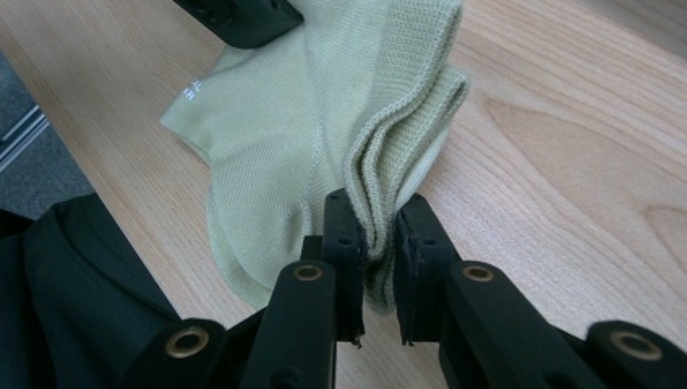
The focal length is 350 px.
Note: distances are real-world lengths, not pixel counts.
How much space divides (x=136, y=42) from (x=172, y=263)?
0.345 ft

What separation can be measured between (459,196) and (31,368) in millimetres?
238

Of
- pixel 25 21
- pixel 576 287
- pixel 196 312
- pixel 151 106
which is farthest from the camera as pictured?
pixel 25 21

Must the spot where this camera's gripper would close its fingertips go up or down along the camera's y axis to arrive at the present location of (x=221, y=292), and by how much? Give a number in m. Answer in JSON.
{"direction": "down", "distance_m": 0.028}

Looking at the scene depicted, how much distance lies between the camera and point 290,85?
108 mm

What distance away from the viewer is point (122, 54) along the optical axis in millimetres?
161

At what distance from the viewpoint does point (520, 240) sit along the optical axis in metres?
0.107

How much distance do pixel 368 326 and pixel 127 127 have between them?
0.423 feet

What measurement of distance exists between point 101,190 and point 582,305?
0.583ft

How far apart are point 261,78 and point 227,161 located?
2.9 cm

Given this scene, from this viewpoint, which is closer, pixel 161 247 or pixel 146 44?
pixel 161 247

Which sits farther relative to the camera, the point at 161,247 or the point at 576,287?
the point at 161,247

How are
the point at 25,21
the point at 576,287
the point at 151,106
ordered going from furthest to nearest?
the point at 25,21, the point at 151,106, the point at 576,287

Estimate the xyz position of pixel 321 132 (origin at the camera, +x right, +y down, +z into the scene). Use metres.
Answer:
(-0.006, -0.018, 0.103)

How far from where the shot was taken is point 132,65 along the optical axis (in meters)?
0.158

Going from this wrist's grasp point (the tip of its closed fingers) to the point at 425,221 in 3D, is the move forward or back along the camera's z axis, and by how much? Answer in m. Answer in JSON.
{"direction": "back", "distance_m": 0.039}

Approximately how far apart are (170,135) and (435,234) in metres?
0.121

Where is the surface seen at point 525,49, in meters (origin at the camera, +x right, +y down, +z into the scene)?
(0.063, -0.050, 0.121)

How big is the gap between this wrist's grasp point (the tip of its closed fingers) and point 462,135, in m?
0.042

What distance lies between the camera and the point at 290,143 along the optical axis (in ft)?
0.347

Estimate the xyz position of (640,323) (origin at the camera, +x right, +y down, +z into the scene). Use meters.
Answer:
(0.082, 0.035, 0.096)

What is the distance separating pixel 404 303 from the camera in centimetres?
6.9

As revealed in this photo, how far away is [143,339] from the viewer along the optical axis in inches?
7.92

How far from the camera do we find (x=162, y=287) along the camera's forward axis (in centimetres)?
12.8

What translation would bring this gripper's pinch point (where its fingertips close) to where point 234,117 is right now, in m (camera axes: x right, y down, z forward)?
(-0.044, -0.032, 0.002)

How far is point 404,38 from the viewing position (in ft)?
0.265

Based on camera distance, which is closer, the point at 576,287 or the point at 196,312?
the point at 576,287
